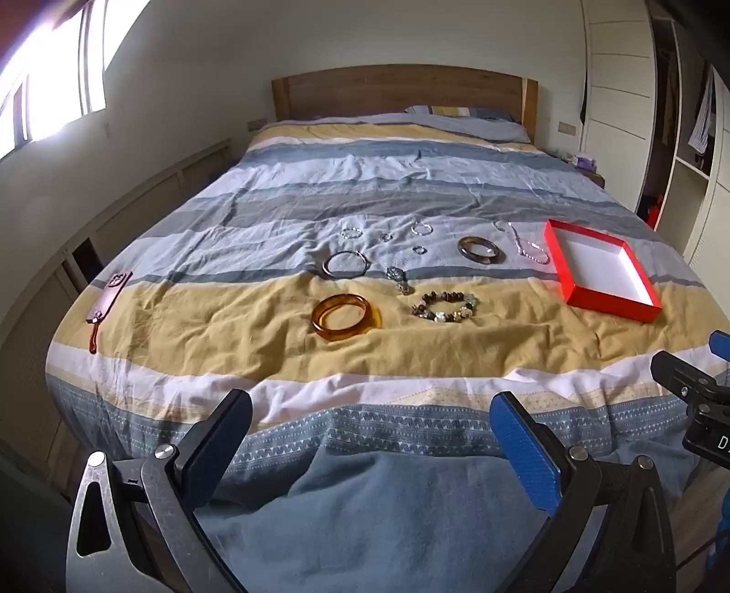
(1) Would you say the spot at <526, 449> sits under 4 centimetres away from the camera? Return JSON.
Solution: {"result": false}
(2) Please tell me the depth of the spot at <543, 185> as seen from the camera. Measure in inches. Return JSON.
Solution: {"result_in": 28.5}
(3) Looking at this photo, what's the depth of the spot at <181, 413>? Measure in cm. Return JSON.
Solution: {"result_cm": 24.4}
